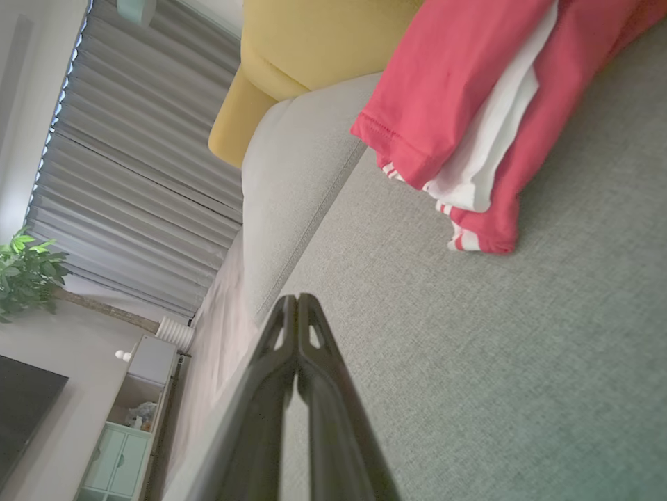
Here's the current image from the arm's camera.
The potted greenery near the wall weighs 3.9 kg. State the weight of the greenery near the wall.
3.9 kg
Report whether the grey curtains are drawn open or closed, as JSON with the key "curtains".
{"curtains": "closed"}
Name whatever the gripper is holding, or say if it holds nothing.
Nothing
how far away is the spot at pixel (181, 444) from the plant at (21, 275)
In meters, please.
roughly 2.05 metres
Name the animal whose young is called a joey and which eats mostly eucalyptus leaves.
Koala
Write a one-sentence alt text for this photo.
A tilted view from above a grey sofa shows a gripper near some red and white fabric, with a yellow cushion and curtains beyond.
